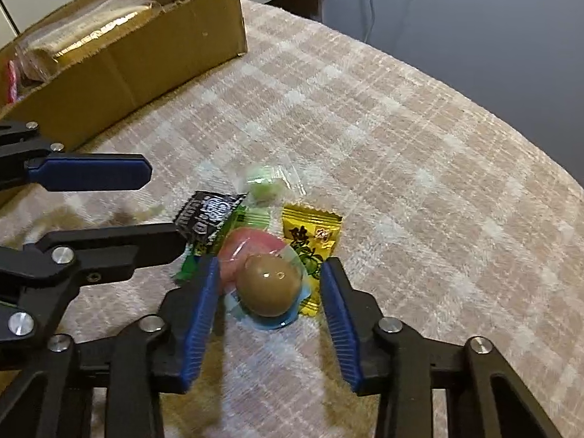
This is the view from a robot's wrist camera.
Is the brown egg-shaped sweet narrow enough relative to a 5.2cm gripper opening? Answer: yes
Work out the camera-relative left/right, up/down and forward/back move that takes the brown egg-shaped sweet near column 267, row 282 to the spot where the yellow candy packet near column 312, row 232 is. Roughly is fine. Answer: 2cm to the right, then 2cm up, then 2cm forward
